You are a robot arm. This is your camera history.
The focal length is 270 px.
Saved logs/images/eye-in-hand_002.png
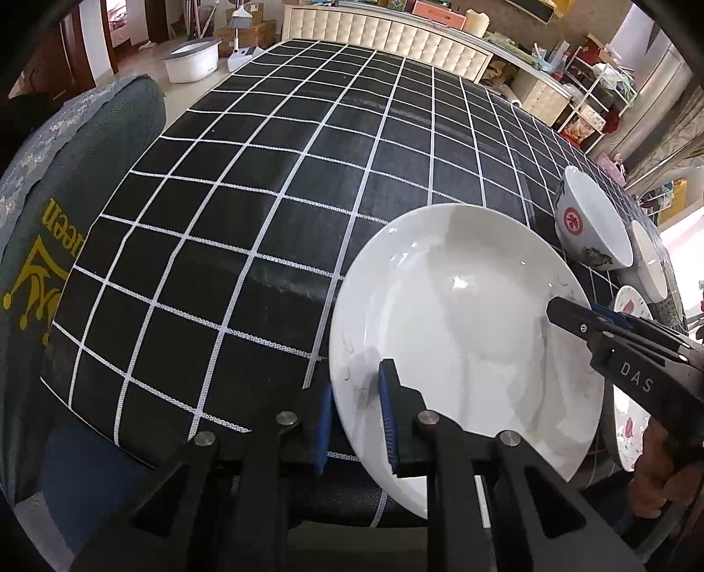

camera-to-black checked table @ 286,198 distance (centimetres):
16.6
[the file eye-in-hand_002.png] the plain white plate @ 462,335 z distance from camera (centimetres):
15.2
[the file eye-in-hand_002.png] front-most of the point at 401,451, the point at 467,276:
point at 401,451
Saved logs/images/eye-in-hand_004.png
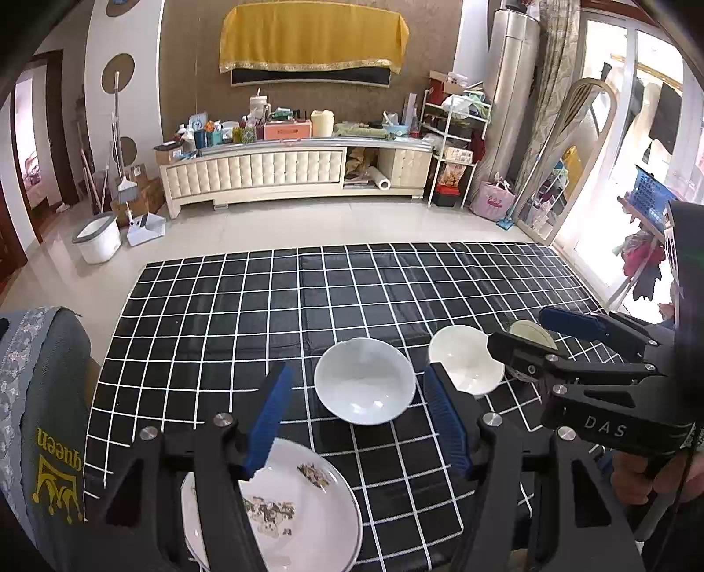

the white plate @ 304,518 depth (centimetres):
20.0
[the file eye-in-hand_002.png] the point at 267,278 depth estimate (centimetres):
14.4
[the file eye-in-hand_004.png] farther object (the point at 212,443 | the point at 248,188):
point at 248,188
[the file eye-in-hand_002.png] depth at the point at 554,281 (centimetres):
16.0
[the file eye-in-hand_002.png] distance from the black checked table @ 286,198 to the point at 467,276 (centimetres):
12.9
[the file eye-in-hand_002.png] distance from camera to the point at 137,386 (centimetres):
10.6
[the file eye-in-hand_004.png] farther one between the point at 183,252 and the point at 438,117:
point at 438,117
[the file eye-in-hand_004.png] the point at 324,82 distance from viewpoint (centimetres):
135.3
